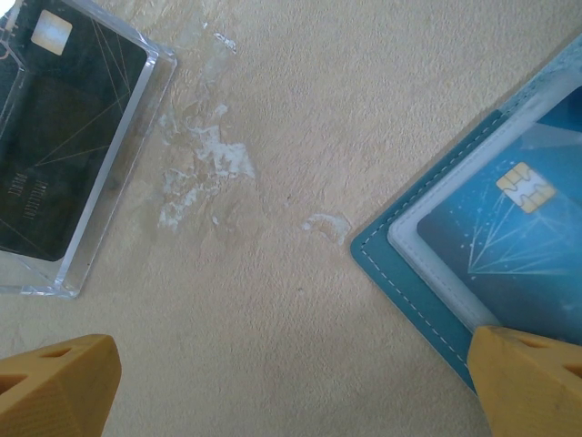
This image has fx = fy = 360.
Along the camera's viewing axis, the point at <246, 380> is 0.119 m out.
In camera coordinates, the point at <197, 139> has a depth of 0.131 m.
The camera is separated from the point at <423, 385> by 0.102 m.
